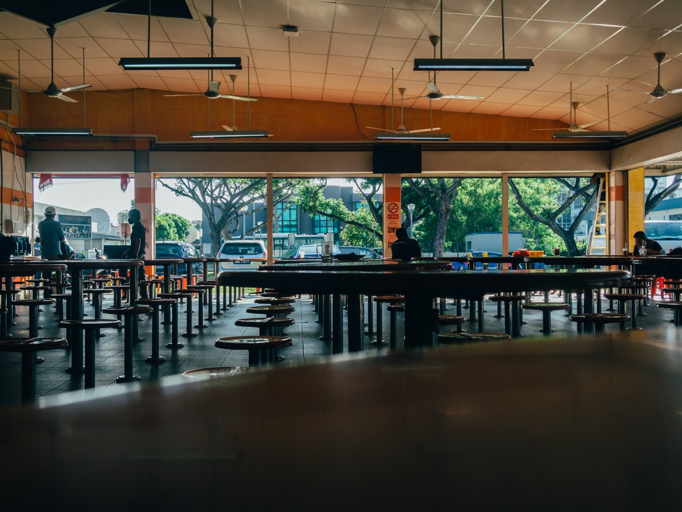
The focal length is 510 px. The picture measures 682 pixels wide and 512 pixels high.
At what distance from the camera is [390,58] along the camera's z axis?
274 inches

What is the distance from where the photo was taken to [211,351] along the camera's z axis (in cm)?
411

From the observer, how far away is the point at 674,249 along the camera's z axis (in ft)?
20.2

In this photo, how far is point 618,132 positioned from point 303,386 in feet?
27.3

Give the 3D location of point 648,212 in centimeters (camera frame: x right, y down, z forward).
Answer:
(767, -109, 1283)

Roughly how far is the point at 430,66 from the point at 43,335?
4.61 metres

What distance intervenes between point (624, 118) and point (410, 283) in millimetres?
8694

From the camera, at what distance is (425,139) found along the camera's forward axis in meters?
7.98

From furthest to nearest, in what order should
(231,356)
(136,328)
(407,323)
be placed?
(136,328)
(231,356)
(407,323)

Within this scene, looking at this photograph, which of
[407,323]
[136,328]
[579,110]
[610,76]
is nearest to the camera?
[407,323]

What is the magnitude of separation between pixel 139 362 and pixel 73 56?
5.74 metres

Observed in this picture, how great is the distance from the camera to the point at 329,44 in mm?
6676

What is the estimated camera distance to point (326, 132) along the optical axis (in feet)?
30.9

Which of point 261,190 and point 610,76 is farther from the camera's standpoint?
point 261,190

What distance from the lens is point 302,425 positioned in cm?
48

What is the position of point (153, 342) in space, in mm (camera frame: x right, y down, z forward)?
(-1346, 623, 3693)

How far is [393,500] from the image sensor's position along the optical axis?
0.38m

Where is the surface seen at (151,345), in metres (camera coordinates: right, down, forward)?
(-1.59, 0.75, 4.32)

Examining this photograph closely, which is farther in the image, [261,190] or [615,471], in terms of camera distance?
[261,190]

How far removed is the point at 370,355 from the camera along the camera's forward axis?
0.75 m

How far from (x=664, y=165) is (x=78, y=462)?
41.6ft

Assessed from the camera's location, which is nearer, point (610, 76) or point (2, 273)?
point (2, 273)

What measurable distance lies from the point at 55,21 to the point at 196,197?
1108cm
